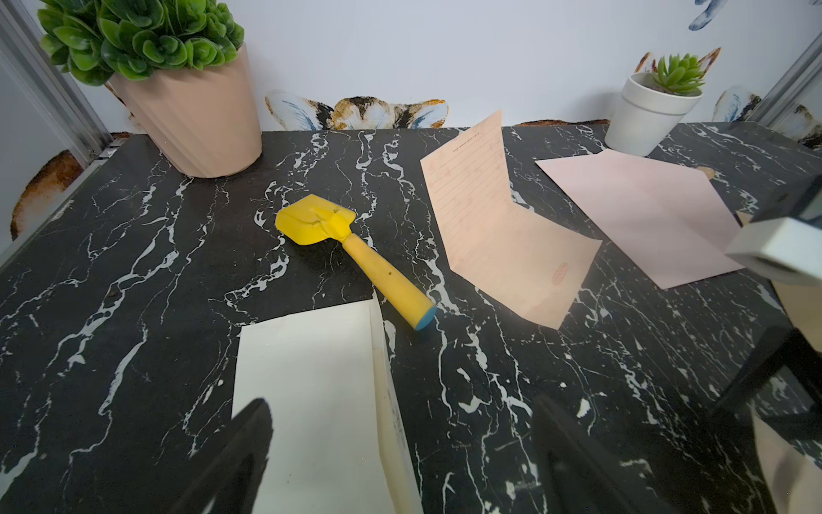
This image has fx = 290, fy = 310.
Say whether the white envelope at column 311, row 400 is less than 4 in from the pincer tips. no
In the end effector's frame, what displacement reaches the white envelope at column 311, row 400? left 2.5 in / down 3.5 in / forward 2.8 in
